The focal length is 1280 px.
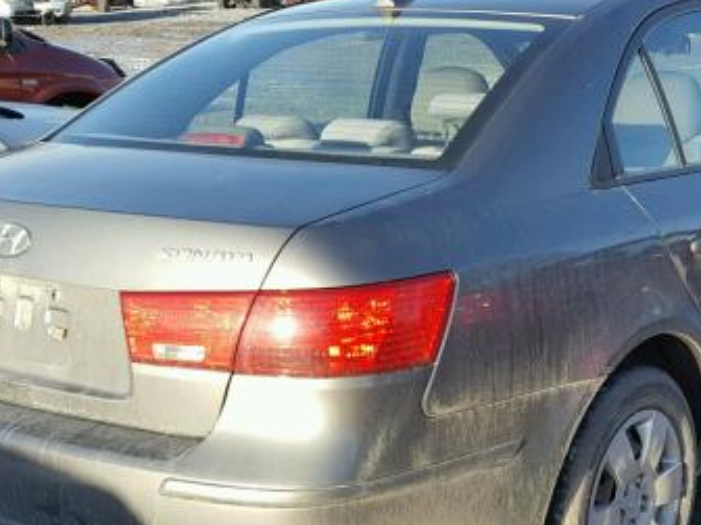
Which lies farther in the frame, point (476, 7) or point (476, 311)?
point (476, 7)

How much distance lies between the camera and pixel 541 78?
3139mm

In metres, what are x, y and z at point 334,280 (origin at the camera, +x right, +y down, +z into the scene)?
(-0.03, 0.03, 2.49)

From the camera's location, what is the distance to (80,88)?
8.95 metres

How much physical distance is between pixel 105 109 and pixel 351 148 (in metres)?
0.98

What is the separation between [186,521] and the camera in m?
2.56

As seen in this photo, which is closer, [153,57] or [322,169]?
[322,169]

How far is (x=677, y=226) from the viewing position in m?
3.22

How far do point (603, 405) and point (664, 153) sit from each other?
0.77 m

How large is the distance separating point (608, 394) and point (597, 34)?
3.17 ft

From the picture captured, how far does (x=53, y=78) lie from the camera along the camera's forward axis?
347 inches

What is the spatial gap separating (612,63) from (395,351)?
1200mm

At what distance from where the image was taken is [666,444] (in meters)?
3.29

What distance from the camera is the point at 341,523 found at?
2.51 metres

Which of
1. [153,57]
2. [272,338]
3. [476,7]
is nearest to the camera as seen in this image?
[272,338]

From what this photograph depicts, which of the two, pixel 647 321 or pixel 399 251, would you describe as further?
pixel 647 321

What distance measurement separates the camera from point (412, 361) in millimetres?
2533

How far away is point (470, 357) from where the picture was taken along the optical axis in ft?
8.58

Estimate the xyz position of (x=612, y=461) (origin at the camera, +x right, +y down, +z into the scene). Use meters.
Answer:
(0.64, 0.49, 3.09)

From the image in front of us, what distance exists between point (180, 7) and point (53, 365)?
150 feet

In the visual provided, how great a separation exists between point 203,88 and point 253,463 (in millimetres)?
1530

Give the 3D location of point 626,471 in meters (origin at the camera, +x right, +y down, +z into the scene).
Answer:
(0.69, 0.53, 3.15)

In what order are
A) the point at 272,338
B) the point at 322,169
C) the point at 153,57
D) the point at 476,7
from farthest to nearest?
the point at 153,57
the point at 476,7
the point at 322,169
the point at 272,338
